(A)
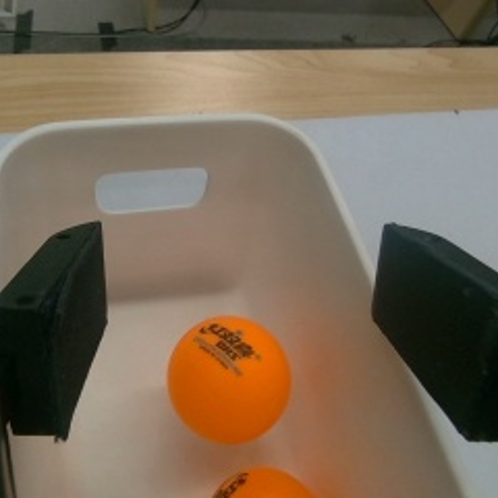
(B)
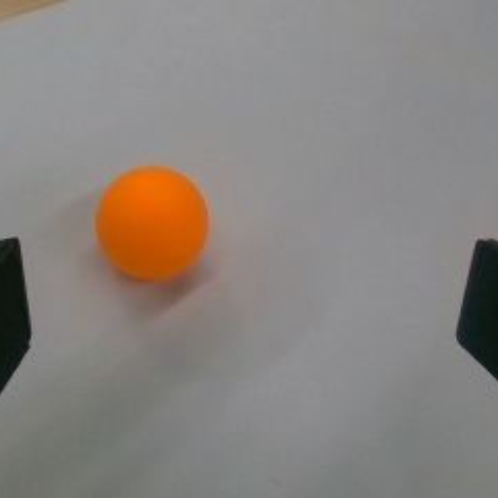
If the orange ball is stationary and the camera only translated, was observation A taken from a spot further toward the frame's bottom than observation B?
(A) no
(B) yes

A

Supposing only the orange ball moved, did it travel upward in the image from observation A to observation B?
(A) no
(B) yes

B

